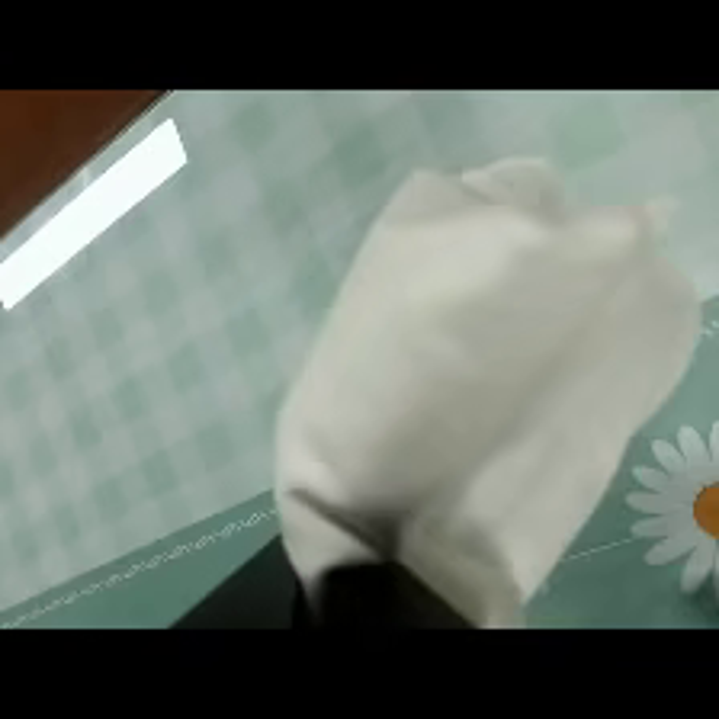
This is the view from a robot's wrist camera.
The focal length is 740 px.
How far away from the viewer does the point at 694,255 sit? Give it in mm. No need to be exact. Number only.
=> 471
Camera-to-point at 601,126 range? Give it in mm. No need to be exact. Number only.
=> 500
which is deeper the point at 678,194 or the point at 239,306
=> point at 239,306
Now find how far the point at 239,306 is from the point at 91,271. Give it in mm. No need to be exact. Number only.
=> 192
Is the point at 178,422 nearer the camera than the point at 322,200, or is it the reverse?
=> point at 322,200
